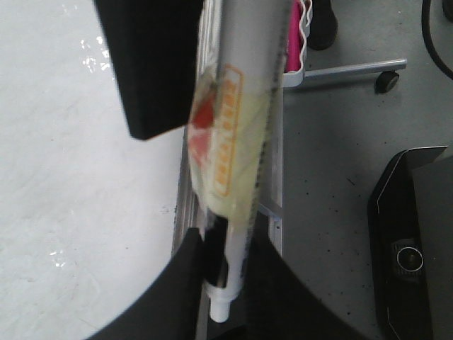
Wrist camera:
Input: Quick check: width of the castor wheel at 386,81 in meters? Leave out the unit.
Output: 0.055
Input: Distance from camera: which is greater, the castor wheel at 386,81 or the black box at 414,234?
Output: castor wheel
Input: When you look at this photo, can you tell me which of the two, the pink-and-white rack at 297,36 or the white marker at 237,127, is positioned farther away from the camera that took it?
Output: pink-and-white rack
